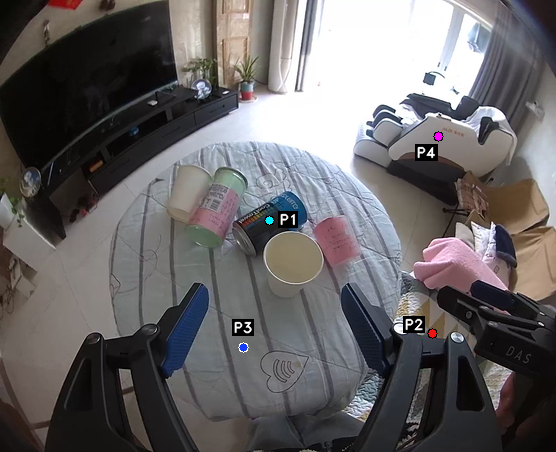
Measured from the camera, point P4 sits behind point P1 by 0.763 m.
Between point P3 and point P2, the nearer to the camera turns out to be point P3.
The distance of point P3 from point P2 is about 0.748 m.
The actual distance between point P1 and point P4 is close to 1.549 m.
